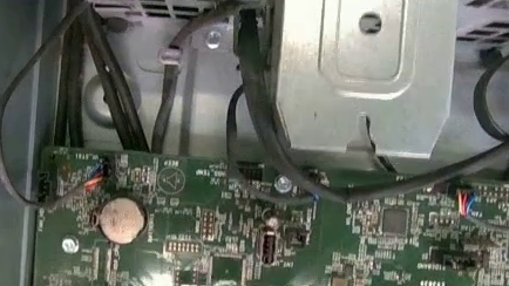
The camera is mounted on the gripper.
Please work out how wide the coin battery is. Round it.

2 cm

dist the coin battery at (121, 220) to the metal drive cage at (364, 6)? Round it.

13 cm

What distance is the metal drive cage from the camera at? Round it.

13 cm

